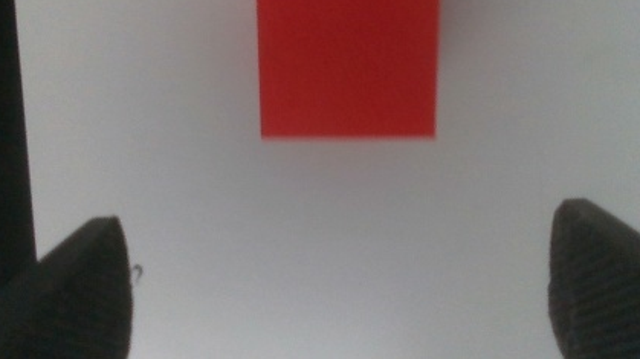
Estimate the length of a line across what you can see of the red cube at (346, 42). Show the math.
Real span ≈ 4.6 cm
Opposite edges: (257, 42), (439, 42)
Span in pixels = 439 - 257 = 182 px
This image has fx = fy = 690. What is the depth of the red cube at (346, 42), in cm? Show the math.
Depth = focal length * real span / span in pixels = 690 * 4.6 / 182 = 17.4 cm
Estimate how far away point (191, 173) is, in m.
0.243
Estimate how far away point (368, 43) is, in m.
0.176
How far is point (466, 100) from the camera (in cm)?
23.7
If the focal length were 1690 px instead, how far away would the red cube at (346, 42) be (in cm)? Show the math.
Depth = focal length * real span / span in pixels = 1690 * 4.6 / 182 = 42.7 cm
